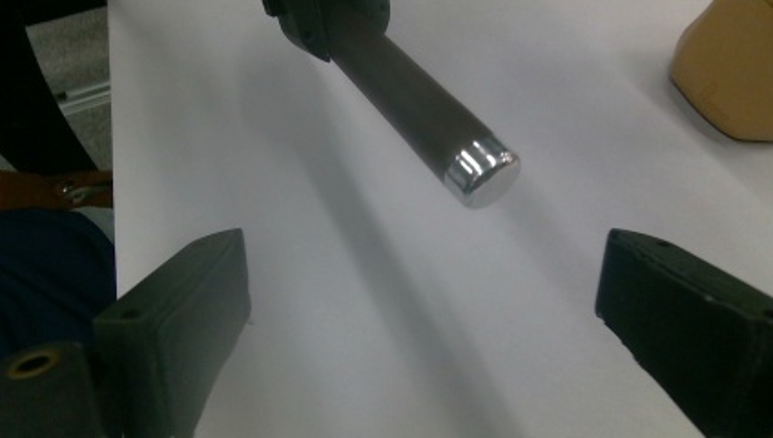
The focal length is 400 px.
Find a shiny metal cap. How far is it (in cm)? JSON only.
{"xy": [482, 174], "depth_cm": 9.7}
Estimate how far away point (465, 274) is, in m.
0.18
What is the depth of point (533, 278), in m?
0.18
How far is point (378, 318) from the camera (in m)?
0.17
